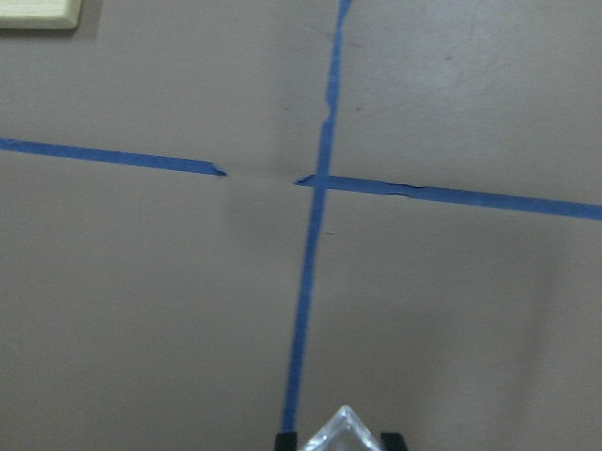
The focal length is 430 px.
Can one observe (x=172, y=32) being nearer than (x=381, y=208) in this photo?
No

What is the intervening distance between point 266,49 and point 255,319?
0.675 feet

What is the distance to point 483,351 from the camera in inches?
11.40

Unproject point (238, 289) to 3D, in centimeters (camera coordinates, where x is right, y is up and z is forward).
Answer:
(-4.7, -4.8, 31.9)

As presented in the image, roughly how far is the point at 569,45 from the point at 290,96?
0.654 ft

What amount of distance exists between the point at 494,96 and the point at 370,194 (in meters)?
0.111

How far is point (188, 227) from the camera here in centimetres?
33.0

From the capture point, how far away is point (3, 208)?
35.7cm

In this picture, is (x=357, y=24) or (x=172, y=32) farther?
(x=172, y=32)

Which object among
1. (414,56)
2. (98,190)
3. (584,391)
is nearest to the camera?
(584,391)

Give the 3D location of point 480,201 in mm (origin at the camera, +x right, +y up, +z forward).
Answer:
(123, 16, 300)

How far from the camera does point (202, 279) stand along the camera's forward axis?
1.063 ft

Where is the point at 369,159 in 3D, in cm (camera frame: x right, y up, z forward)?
(4.8, 4.7, 31.5)

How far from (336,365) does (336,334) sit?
2.1 cm

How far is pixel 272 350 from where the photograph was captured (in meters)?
0.311

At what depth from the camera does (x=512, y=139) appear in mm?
301

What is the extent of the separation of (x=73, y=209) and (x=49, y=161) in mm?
48

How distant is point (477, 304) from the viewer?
293 millimetres

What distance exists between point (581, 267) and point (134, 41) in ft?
1.225

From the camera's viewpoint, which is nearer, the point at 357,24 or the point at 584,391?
the point at 584,391

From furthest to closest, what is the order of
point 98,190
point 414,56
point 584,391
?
point 98,190
point 414,56
point 584,391

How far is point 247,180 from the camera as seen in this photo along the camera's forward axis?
327mm

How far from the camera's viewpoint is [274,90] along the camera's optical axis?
0.331 m
